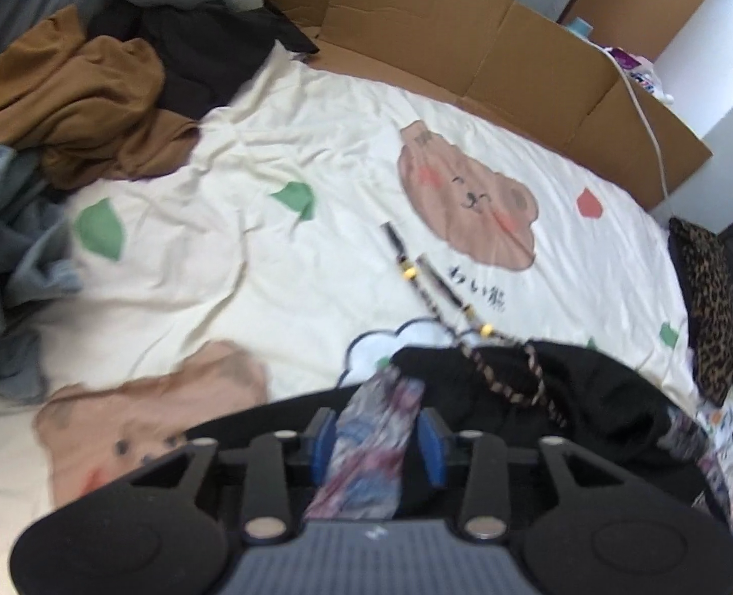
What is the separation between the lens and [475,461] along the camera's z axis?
7.7 centimetres

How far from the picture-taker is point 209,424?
0.22 metres

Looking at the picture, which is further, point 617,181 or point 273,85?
point 617,181

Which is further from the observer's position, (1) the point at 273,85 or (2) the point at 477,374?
(1) the point at 273,85

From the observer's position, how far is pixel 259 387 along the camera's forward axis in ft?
0.87

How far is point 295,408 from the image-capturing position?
247 mm

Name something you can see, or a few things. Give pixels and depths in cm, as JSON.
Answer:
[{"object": "braided drawstring", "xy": [427, 298], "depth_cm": 34.7}, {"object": "cream cartoon-printed bedsheet", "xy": [289, 165], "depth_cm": 38.7}]

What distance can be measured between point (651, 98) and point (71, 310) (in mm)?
838

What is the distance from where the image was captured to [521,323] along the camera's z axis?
37.4 centimetres

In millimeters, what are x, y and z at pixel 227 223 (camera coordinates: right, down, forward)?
(-131, -70, 331)

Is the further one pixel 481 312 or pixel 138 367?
pixel 481 312

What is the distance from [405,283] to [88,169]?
1.141 ft

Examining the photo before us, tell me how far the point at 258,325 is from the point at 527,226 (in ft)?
1.17

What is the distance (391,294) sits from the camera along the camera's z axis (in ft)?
1.13

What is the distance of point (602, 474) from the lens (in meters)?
0.07

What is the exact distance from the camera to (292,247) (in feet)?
1.13

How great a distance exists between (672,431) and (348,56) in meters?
0.76

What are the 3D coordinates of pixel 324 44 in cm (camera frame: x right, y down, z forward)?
(-8.4, -49.9, 61.0)
